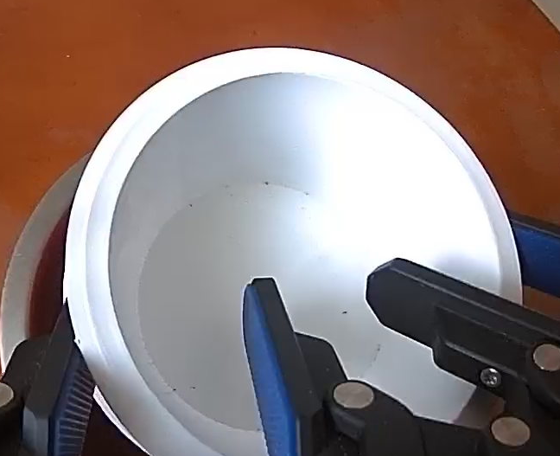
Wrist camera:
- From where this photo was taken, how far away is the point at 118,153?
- 4.2 in
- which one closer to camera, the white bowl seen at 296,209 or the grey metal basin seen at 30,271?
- the grey metal basin
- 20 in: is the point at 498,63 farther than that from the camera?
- nope
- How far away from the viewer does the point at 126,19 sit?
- 9.7 in
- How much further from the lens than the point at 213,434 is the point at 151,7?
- 6.2 in
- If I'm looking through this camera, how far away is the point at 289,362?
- 3.7 in
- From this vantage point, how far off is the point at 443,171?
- 5.4 in
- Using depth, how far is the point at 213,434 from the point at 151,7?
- 9.0 in
